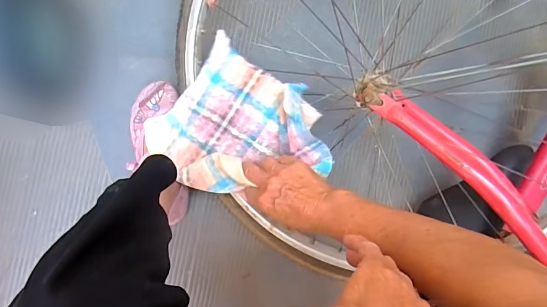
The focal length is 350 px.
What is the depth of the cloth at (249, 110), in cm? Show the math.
Endpoints: (199, 72), (329, 174)
Physical size ~ 23.7 cm
Size in pixels = sqrt((329 - 199)**2 + (174 - 72)**2) = 165 px
Depth = focal length * physical size / size in pixels = 350 * 23.7 / 165 = 50.3 cm
